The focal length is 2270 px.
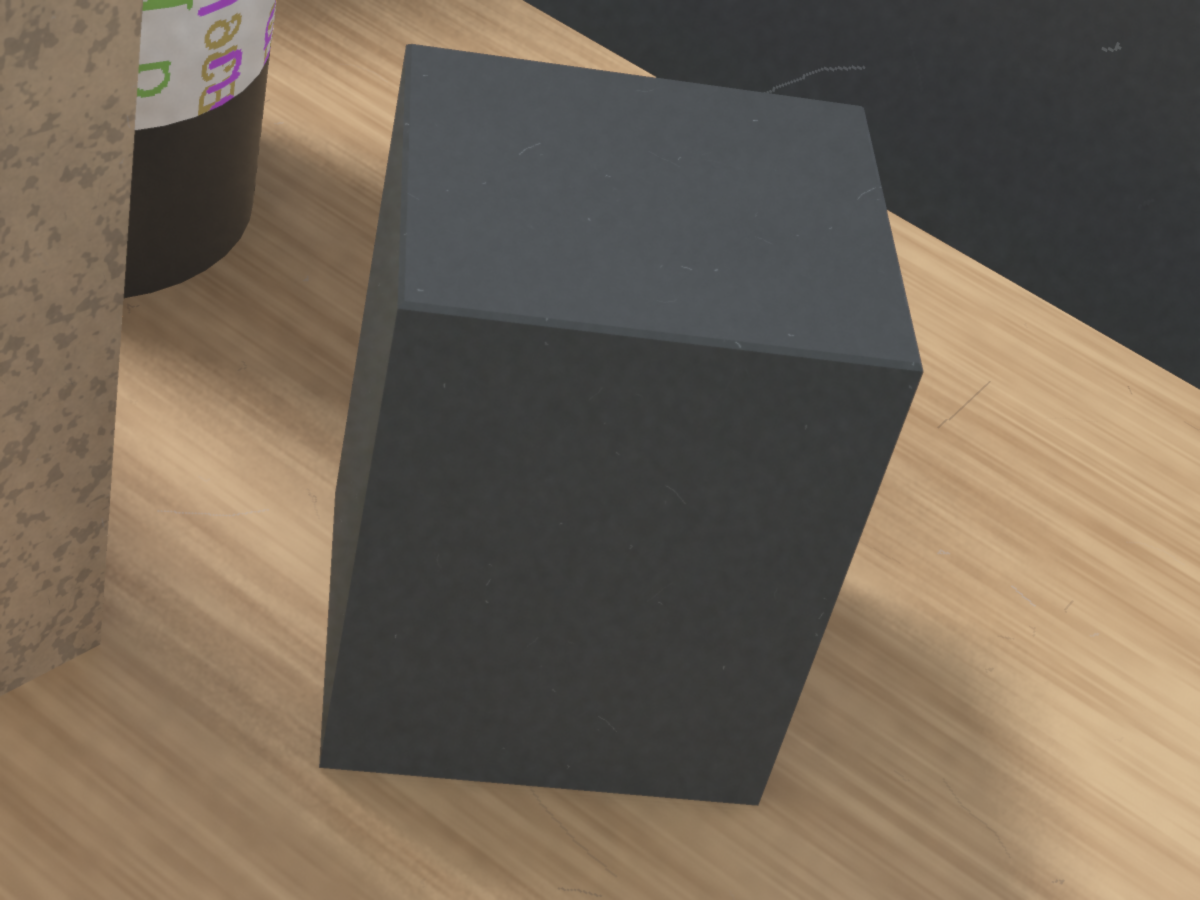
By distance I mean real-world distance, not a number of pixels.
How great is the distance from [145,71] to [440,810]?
0.14 m

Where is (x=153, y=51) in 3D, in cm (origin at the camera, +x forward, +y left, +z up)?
(40.4, 7.9, 7.1)

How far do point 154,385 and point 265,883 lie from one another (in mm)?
114

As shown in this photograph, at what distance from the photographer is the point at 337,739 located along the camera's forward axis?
1.181 ft

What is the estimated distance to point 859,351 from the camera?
0.31 metres

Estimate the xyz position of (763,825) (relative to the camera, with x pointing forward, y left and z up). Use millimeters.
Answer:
(375, -27, -62)

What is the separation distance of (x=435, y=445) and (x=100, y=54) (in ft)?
0.23

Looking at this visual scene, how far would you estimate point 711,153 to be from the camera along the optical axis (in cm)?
34.0

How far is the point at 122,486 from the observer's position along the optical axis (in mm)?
403

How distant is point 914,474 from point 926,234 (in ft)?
0.27

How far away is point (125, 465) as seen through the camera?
407mm

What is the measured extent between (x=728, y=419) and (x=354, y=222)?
0.573 feet

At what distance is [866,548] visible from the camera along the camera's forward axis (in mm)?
429

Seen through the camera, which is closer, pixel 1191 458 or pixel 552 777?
pixel 552 777

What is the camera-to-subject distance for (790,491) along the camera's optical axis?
0.33 m

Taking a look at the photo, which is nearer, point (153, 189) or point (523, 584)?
point (523, 584)

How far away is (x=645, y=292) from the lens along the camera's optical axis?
31.2 cm

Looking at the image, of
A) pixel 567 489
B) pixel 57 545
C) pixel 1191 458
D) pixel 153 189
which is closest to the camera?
pixel 567 489

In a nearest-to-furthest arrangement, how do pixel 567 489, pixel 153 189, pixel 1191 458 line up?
1. pixel 567 489
2. pixel 153 189
3. pixel 1191 458

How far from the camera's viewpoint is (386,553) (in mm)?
332

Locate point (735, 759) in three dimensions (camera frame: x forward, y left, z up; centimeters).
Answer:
(36.8, -2.2, -5.0)

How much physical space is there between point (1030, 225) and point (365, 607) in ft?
0.93
